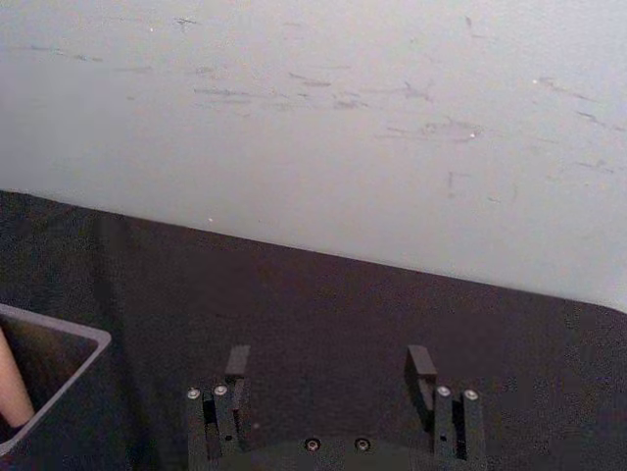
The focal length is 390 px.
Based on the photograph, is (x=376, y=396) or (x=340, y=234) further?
(x=340, y=234)

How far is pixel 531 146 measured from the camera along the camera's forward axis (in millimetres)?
351

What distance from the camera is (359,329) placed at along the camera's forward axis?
344 mm

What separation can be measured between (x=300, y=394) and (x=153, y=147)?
1.017ft

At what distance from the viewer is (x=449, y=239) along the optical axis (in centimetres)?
41.3

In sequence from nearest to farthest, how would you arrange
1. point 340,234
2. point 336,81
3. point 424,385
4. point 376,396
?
point 424,385, point 376,396, point 336,81, point 340,234

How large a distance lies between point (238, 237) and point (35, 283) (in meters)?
0.20

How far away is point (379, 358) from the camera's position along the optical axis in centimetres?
31.9

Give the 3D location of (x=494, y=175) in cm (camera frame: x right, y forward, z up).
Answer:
(17.7, 37.0, 5.8)

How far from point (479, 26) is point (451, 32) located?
0.072ft

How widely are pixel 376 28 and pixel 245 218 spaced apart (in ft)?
0.78

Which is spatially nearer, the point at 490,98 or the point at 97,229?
the point at 490,98

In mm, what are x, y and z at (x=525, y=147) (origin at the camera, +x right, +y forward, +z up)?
(197, 352, 81)

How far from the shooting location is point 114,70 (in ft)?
1.29

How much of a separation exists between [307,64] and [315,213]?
0.502 ft

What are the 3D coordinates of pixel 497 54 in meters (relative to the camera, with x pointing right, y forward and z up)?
(0.156, 0.320, 0.152)

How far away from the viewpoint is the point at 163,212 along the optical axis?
47.0cm

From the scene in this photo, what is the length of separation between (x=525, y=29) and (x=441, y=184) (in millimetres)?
145

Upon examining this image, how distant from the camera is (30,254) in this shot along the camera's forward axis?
389mm

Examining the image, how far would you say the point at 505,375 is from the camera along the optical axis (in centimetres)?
31.8

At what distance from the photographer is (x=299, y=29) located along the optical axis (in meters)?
0.34

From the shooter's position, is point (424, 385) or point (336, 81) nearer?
point (424, 385)

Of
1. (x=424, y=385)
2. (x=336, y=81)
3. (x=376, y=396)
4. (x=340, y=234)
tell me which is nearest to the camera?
(x=424, y=385)
